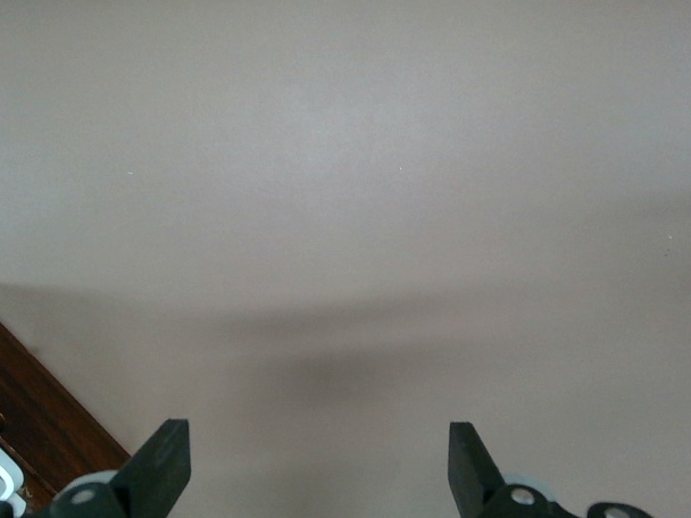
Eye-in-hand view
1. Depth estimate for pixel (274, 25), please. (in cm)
50.2 cm.
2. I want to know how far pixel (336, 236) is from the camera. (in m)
0.545 m.
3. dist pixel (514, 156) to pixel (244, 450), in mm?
519 mm.
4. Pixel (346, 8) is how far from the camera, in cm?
49.7 cm.
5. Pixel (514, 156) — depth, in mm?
521 mm.
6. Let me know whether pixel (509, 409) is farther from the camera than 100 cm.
No.
